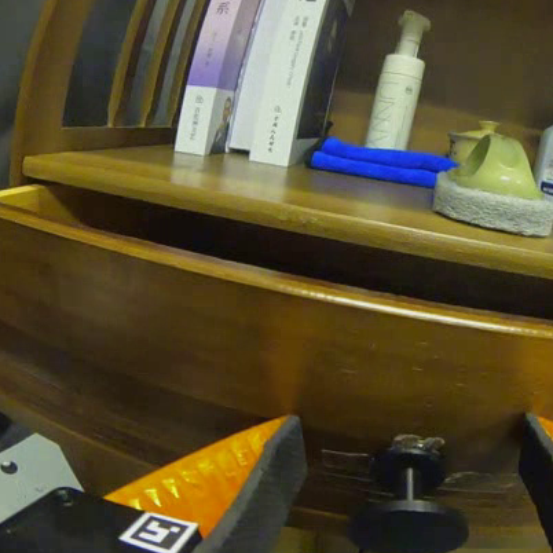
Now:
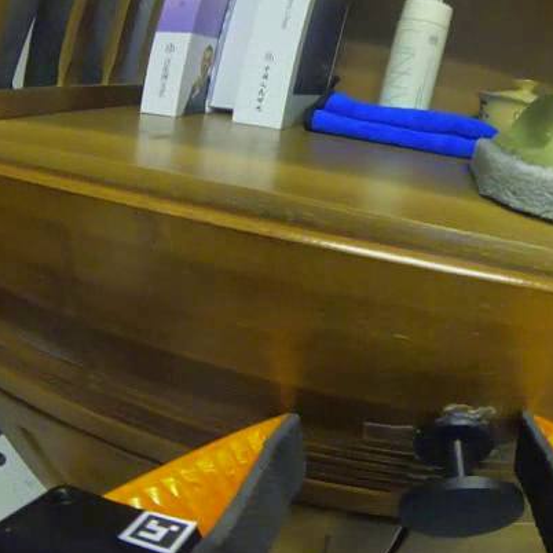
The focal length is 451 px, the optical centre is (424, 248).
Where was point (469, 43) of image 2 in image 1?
[442, 89]
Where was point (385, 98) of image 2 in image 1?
[370, 140]
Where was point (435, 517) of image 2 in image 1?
moved
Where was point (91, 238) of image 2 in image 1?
moved
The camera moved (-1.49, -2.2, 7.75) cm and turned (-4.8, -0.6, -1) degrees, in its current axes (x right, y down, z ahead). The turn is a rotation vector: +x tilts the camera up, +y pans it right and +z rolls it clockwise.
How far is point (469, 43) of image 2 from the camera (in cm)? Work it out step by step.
In image 1: (442, 89)
Lens distortion: too large to triangulate
Estimated depth ≈ 42.4 cm
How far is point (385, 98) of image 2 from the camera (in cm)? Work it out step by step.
In image 1: (370, 140)
Lens distortion: too large to triangulate
Estimated depth ≈ 34.6 cm
